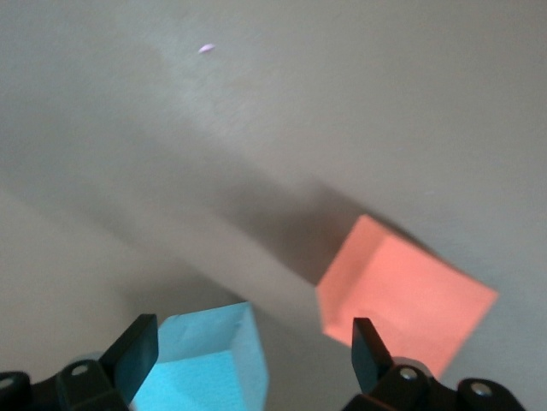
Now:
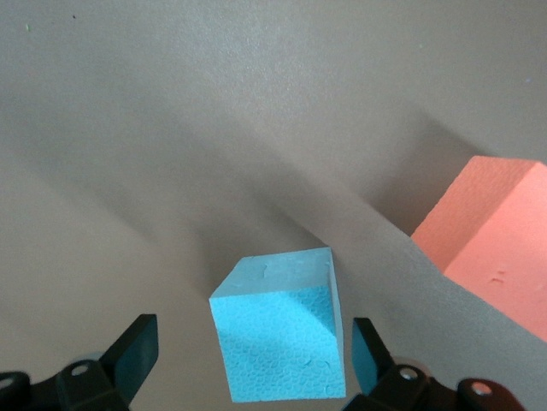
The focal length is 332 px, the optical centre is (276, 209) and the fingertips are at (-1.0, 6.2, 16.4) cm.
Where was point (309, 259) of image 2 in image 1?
[224, 317]
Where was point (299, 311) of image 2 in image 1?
[208, 376]
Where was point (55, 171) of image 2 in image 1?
out of view
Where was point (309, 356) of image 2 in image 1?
out of view
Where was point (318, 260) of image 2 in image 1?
[230, 319]
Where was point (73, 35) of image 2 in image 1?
out of view
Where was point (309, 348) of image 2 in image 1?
[219, 407]
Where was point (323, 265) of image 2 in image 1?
[233, 327]
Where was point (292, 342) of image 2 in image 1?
[204, 404]
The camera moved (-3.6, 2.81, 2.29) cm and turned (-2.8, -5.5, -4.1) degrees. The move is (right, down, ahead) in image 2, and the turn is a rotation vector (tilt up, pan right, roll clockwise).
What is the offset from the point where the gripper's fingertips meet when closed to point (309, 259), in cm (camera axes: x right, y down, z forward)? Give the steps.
In image 1: (224, 317)
Lens distortion: small
Without the rotation = (224, 317) rotated by (2.8, 5.5, 4.1) degrees = (250, 295)
Shift in x = 250 - 309 = -59 px
Pixels from centre = 250 - 276 = -26 px
Depth = (focal length * move right - pixels from centre * move ahead) / shift = (332 * (-3.6) - (-26) * 2.29) / (-59) = (-1195.2 - (-59.54)) / (-59) = -1135.66 / (-59) = 19.2 cm
Right of the camera = (x - centre x) * depth / focal length = (309 - 276) * 19.2 / 332 = 1.9 cm
Down from the camera = (y - centre y) * depth / focal length = (259 - 209) * 19.2 / 332 = 2.9 cm
Offset = (right, down, depth) - fingertips = (1.9, 2.9, 19.2) - (-1.0, 6.2, 16.4) = (2.9, -3.3, 2.8) cm
Between the fingers? no
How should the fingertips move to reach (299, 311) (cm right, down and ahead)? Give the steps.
In image 1: (208, 376)
Lens distortion: small
Without the rotation = (208, 376) rotated by (2.8, 5.5, 4.1) degrees = (231, 350)
Shift in x = 231 - 299 = -68 px
Pixels from centre = 231 - 276 = -45 px
Depth = (focal length * move right - pixels from centre * move ahead) / shift = (332 * (-3.6) - (-45) * 2.29) / (-68) = (-1195.2 - (-103.05)) / (-68) = -1092.15 / (-68) = 16.1 cm
Right of the camera = (x - centre x) * depth / focal length = (299 - 276) * 16.1 / 332 = 1.1 cm
Down from the camera = (y - centre y) * depth / focal length = (311 - 209) * 16.1 / 332 = 4.9 cm
Offset = (right, down, depth) - fingertips = (1.1, 4.9, 16.1) - (-1.0, 6.2, 16.4) = (2.1, -1.3, -0.3) cm
Between the fingers? maybe
